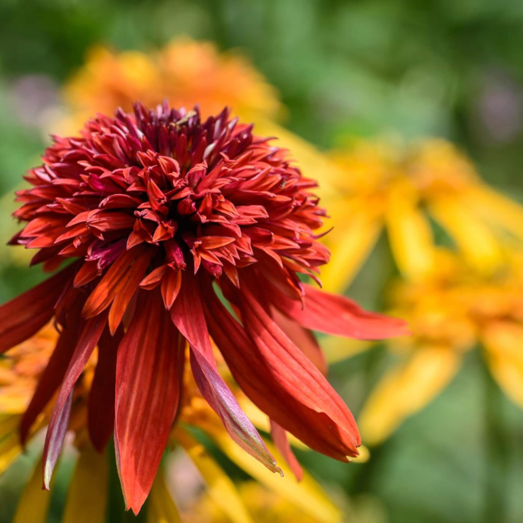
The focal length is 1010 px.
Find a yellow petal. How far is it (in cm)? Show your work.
Location: (407, 391)
Edges: (362, 433), (451, 349)
Apparent size = sqrt((451 - 362)^2 + (433 - 349)^2) = 122 px
Physical size ≈ 3.1 cm
Depth = focal length * physical size / apparent size = 1010 * 3.1 / 122 = 25.7 cm
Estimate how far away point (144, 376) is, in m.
0.154
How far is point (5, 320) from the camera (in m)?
0.163
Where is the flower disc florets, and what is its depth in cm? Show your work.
Location: (171, 200)
Edges: (19, 192), (322, 213)
Apparent size = sqrt((322 - 19)^2 + (213 - 192)^2) = 304 px
Physical size ≈ 4.9 cm
Depth = focal length * physical size / apparent size = 1010 * 4.9 / 304 = 16.3 cm
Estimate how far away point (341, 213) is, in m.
0.282
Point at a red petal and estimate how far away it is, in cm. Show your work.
Location: (146, 396)
Edges: (135, 513), (155, 292)
Apparent size = sqrt((155 - 135)^2 + (513 - 292)^2) = 222 px
Physical size ≈ 3.4 cm
Depth = focal length * physical size / apparent size = 1010 * 3.4 / 222 = 15.5 cm
